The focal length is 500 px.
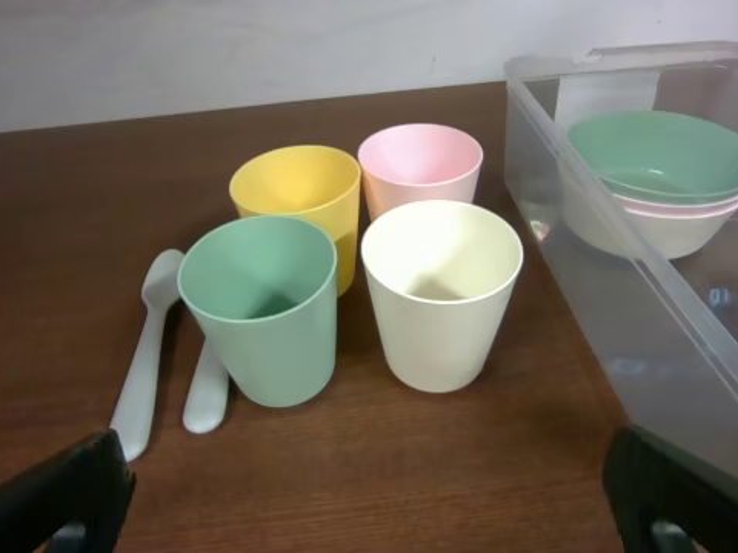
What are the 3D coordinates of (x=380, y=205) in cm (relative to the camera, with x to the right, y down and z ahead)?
(0.7, -4.3, 30.0)

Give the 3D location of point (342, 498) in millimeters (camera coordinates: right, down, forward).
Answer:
(-13, 105, 235)

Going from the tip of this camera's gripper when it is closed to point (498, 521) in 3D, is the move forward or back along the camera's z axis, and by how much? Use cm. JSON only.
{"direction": "forward", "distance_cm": 12.8}

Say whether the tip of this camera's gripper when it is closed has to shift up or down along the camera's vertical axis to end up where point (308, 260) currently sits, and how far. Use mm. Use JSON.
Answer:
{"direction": "up", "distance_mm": 43}

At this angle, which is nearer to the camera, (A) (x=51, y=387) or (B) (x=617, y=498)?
(B) (x=617, y=498)

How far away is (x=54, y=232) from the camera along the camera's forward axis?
1.368 feet

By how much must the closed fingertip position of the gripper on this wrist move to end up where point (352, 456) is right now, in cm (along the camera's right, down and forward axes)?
(-0.8, 5.7, 15.6)

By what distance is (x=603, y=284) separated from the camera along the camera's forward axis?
0.260m

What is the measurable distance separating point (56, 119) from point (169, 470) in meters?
0.502

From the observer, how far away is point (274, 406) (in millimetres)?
275

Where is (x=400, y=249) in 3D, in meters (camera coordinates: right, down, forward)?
(0.017, -0.015, 0.271)

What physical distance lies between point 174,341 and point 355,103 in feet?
1.196

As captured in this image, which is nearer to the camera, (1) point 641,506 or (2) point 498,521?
(1) point 641,506

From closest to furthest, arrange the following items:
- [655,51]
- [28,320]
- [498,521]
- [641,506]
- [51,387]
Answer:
[641,506] < [498,521] < [51,387] < [28,320] < [655,51]

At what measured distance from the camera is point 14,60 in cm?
53.2

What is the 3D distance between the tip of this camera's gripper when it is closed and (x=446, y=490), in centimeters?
16.0

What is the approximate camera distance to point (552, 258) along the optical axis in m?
0.334

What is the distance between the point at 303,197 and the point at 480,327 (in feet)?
0.525

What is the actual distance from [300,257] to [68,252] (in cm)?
23.4

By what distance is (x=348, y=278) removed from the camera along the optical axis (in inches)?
13.16

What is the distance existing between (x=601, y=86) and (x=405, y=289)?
0.241m

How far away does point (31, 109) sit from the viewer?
1.859 ft

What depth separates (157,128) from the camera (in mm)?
558

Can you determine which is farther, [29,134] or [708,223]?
[29,134]

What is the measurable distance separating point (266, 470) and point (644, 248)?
20.5 centimetres

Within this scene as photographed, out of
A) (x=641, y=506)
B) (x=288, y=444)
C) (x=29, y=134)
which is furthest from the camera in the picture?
(x=29, y=134)

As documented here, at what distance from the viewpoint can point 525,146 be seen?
35.1cm
